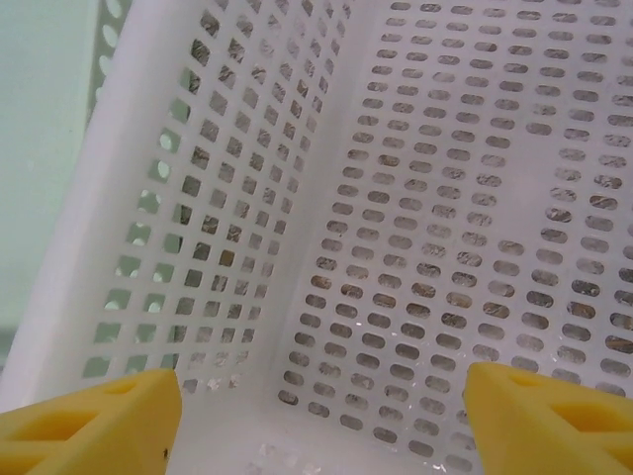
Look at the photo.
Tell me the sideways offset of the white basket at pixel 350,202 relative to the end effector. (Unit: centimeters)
right: 1.6 centimeters
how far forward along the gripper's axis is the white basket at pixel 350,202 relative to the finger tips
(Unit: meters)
0.111 meters
